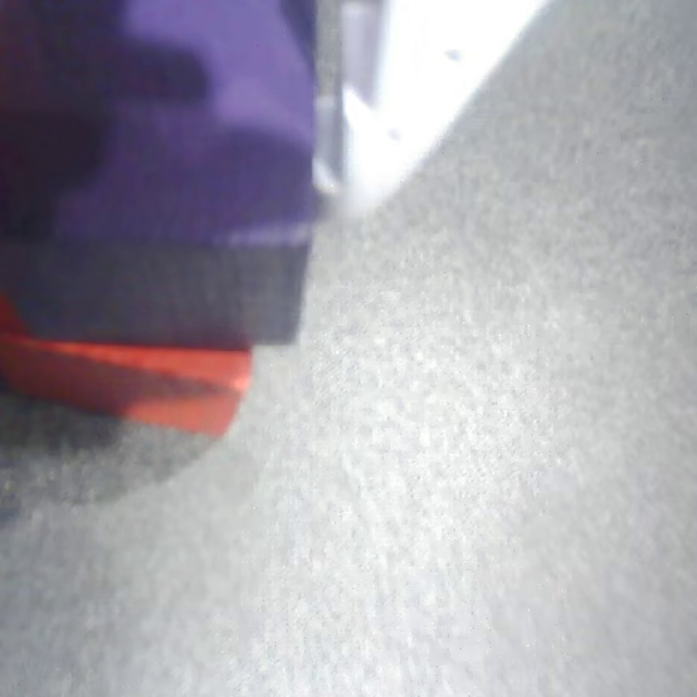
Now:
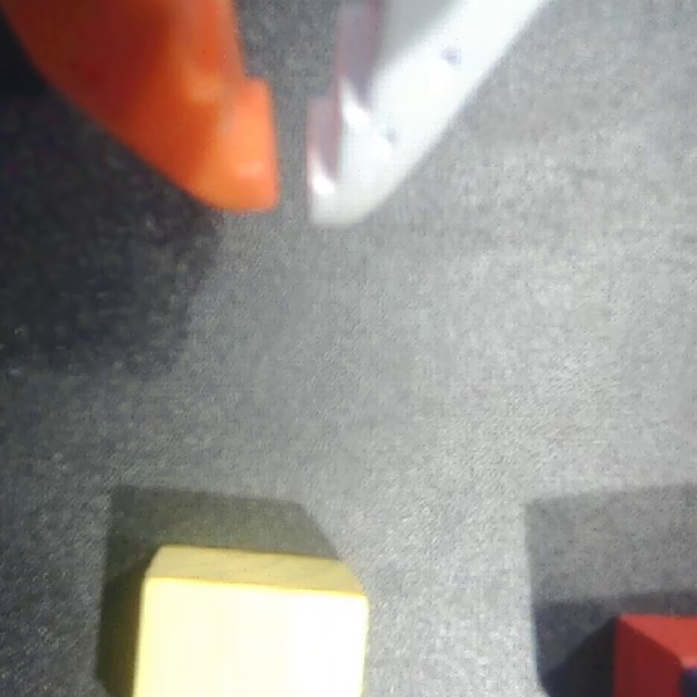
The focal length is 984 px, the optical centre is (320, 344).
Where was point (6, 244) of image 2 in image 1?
out of view
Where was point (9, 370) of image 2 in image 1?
out of view
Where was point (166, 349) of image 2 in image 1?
out of view
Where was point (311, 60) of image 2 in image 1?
out of view
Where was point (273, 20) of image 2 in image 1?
out of view
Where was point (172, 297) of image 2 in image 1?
out of view
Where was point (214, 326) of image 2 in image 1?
out of view
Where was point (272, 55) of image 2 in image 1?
out of view
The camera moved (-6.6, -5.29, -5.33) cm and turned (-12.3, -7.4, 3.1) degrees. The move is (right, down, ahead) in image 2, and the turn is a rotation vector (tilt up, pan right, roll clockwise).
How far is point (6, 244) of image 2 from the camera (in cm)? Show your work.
Same point in image 1: out of view, so can't triangulate
Depth ≈ 14.4 cm
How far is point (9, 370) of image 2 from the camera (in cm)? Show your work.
Same point in image 1: out of view, so can't triangulate
Depth ≈ 14.2 cm
